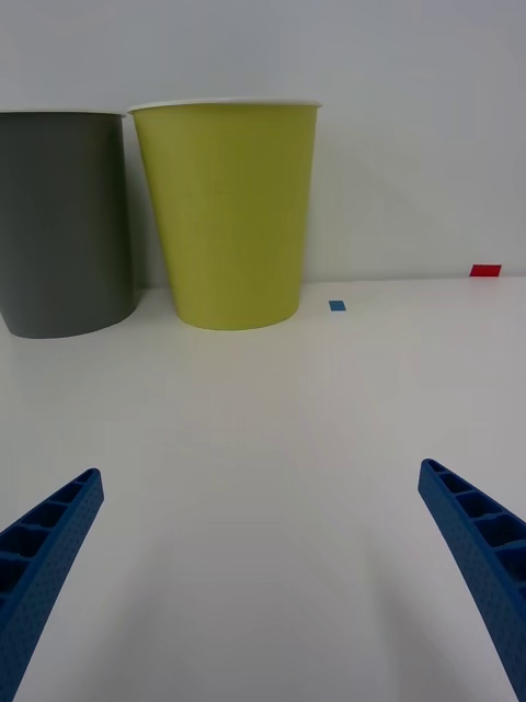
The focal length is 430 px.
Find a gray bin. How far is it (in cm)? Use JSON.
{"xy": [65, 239], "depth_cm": 45.1}
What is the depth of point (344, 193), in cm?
60.5
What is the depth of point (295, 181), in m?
0.450
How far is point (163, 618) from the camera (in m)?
0.199
